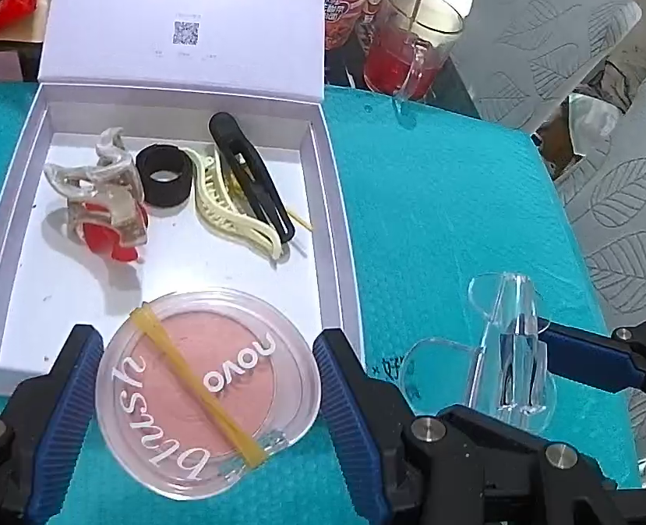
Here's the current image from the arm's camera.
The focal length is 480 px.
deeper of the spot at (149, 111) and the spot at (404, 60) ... The spot at (404, 60)
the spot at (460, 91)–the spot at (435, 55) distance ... 14 centimeters
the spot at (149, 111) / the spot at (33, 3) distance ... 14 centimeters
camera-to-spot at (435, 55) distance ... 44 centimeters
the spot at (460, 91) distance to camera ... 57 centimeters
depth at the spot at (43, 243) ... 29 centimeters
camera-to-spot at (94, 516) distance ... 23 centimeters
